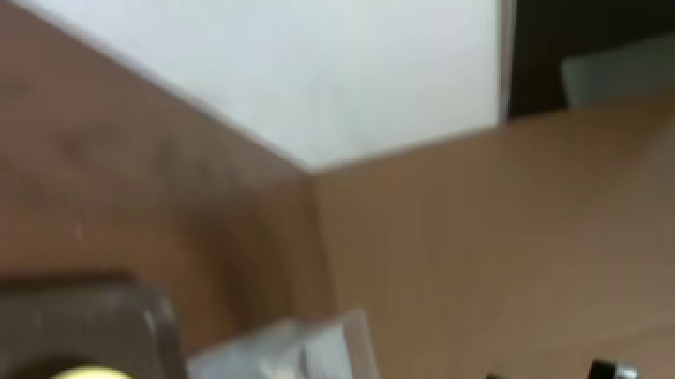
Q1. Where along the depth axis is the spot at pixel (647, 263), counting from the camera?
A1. about 0.976 meters

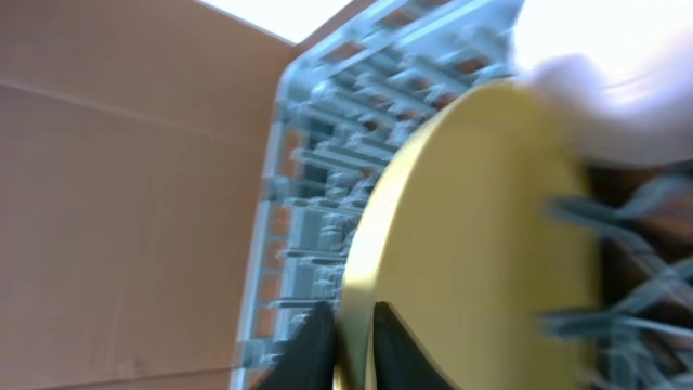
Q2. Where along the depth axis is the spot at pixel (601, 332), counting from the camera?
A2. about 0.187 meters

